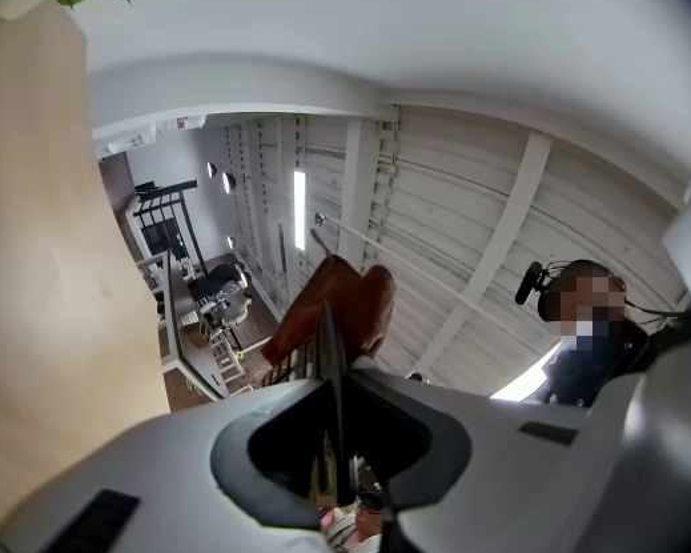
1. Give me the range from the camera to the surface at 352,169. Answer in m.
2.09 m.
2. Which of the surface at 482,367 and the surface at 452,143 is at the greater distance from the camera?
The farther one is the surface at 482,367.
3. please estimate depth for the surface at 514,247
Answer in m.
It's about 1.46 m away.
4. Estimate the camera's range to the surface at 301,149. Answer in m.
The surface at 301,149 sits about 3.12 m away.
5. Estimate, in the real 3D scene, the distance from the surface at 482,367 to the surface at 470,261. Answer in m.
Straight line: 1.36 m.
6. Need depth of the surface at 470,261 from the camera. Answer in m.
The depth is 1.84 m.
7. depth from camera for the surface at 318,144
Answer in m.
Maybe 2.76 m.
